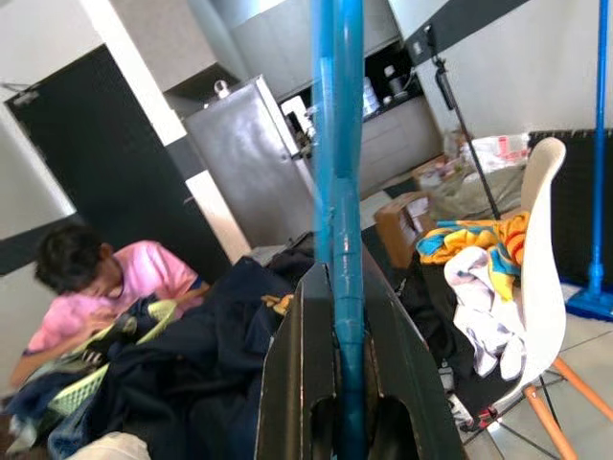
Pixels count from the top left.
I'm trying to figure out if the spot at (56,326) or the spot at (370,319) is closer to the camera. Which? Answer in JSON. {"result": "spot at (370,319)"}
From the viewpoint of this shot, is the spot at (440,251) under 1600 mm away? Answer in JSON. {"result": true}
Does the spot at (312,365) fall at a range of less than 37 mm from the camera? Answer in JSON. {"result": false}
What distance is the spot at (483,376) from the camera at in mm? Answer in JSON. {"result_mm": 655}
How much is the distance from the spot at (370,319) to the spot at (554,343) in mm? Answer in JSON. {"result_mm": 744}
